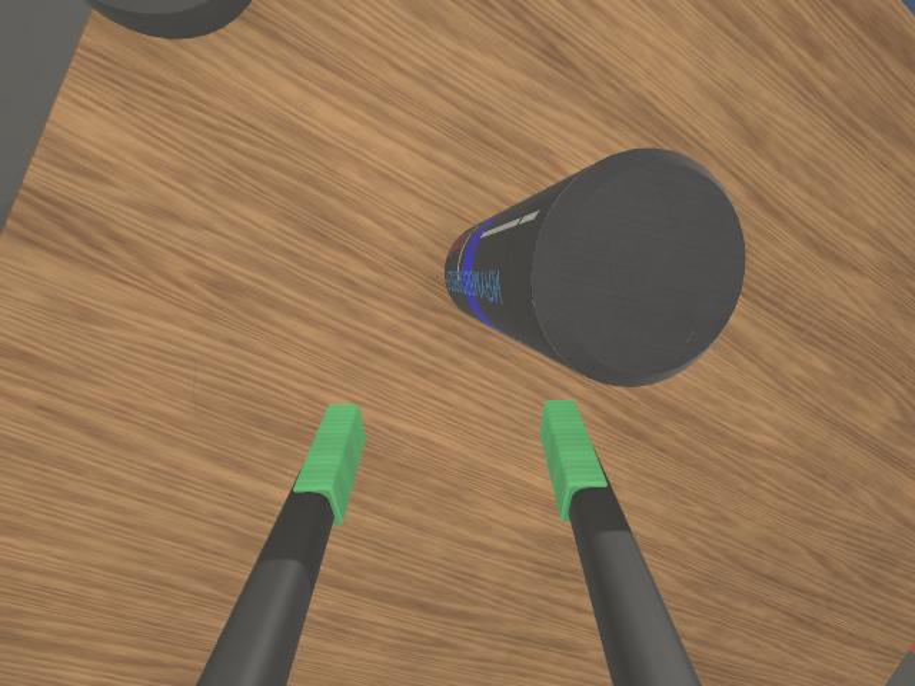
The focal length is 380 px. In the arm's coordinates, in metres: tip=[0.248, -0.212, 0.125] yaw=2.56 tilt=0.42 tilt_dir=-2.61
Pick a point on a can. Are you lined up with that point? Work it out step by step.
Can: pixel (609, 267)
Spot straight below the gripper: (412, 333)
Gap right in the picture ≈ 0.033 m
Gap up in the picture ≈ 0.034 m
Picture right, in the arm's axes = (cos(yaw), sin(yaw)) = (cos(2.56), sin(2.56)) = (-0.836, 0.549)
Picture up, in the arm's axes = (-sin(yaw), cos(yaw)) = (-0.549, -0.836)
Move = gap right × picture right + gap up × picture up = 0.033 × (-0.836, 0.549) + 0.034 × (-0.549, -0.836) = (-0.046, -0.010) m
New position = tip + move = (0.248, -0.212) + (-0.046, -0.010) = (0.202, -0.222) m
Length of the move = √((-0.046)² + (-0.010)²) = 0.047 m
Lined up (within 0.02 m)? 0.047 ≥ 0.02, so no
